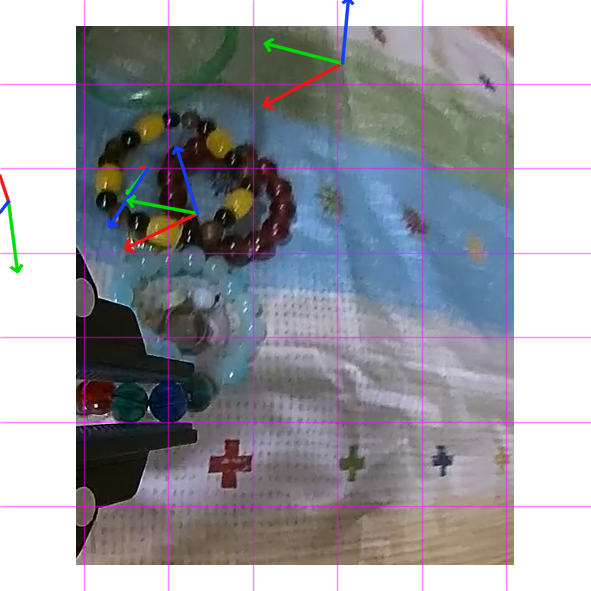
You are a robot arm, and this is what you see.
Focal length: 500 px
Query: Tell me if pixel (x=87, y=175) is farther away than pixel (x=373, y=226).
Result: No
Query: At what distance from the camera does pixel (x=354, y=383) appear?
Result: 23.0cm
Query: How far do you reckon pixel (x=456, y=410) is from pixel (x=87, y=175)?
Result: 22.2cm
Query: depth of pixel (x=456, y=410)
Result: 25.7cm
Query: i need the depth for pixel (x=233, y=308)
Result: 21.7cm
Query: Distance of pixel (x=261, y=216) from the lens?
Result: 24.5cm
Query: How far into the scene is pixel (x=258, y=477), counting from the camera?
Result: 19.2cm
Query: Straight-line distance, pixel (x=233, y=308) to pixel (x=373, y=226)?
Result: 10.4cm
